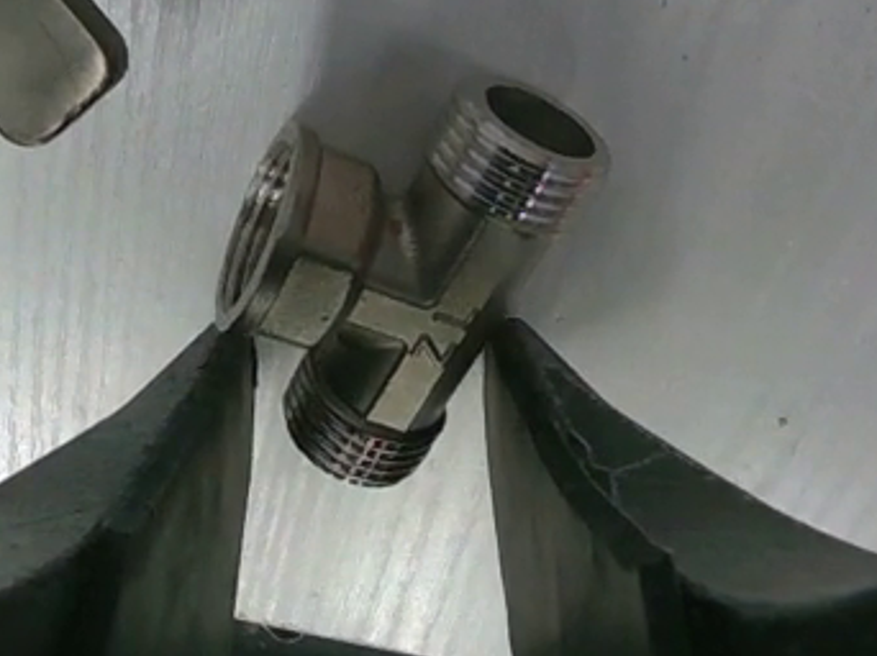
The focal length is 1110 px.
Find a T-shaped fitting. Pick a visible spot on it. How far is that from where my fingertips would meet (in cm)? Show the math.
Where the fingertips would meet: pixel (364, 339), depth: about 15.0 cm
T-shaped fitting: pixel (396, 275), depth: about 12.7 cm
Forward = object depth - fingertip depth = 12.7 - 15.0 = -2.3 cm
Right of the fingertips: about 0.4 cm
Down from the fingertips: about -1.0 cm
Straight-line distance = sqrt(forward^2 + right^2 + down^2) = sqrt((-2.3)^2 + 0.4^2 + (-1.0)^2) = 2.5 cm
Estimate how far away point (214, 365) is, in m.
0.12
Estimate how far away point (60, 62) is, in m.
0.11
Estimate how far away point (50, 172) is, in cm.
14.3
